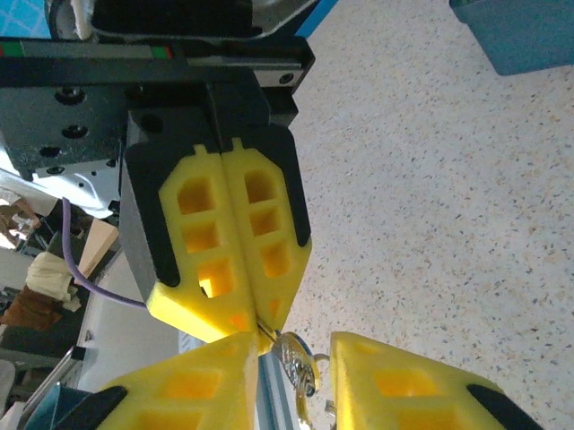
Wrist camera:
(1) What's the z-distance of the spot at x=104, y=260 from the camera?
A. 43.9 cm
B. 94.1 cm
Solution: B
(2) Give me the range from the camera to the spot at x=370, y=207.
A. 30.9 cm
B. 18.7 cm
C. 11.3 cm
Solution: A
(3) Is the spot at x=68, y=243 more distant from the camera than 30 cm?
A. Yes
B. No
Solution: A
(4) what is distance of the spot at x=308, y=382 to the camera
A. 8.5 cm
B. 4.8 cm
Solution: A
